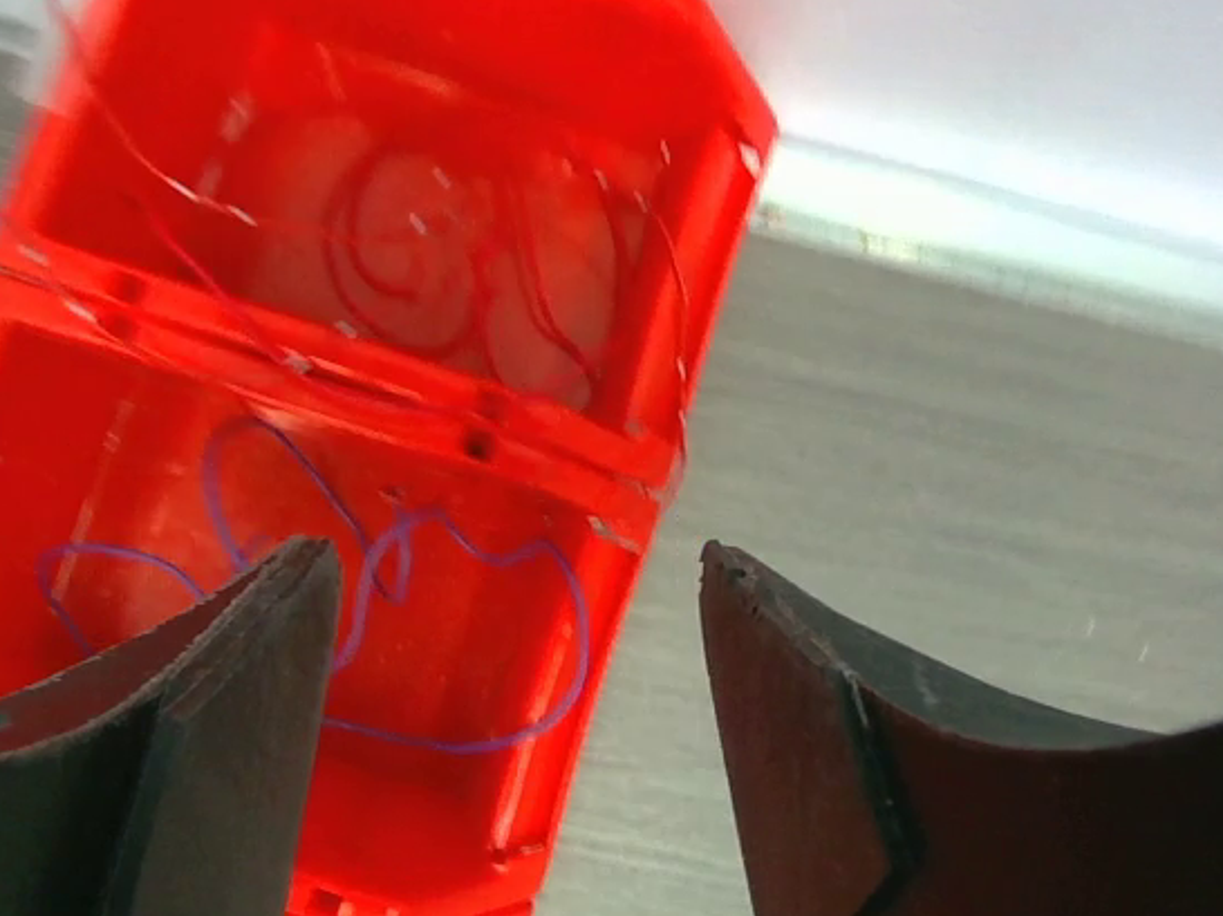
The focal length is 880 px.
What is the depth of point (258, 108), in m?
0.285
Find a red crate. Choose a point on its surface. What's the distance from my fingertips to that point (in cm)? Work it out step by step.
Where the fingertips would meet: at (517, 558), depth ≈ 14.9 cm
Red crate: at (348, 75), depth ≈ 28.6 cm
Ahead = object depth - fingertip depth = 28.6 - 14.9 = 13.7 cm
Right of the fingertips ≈ -5.8 cm
Down from the fingertips ≈ -14.1 cm
Straight-line distance = √(ahead² + right² + down²) = √(13.7² + (-5.8)² + (-14.1)²) = 20.5 cm
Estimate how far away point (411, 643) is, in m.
0.280
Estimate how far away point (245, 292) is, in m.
0.283
